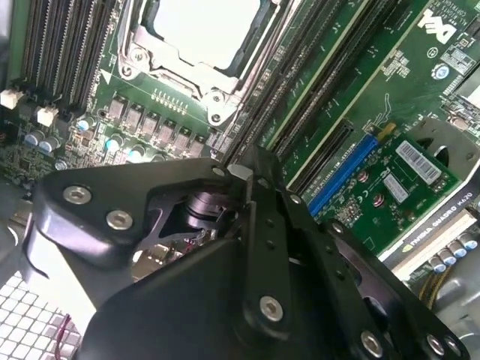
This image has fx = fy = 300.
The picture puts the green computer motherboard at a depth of 6.7 inches.
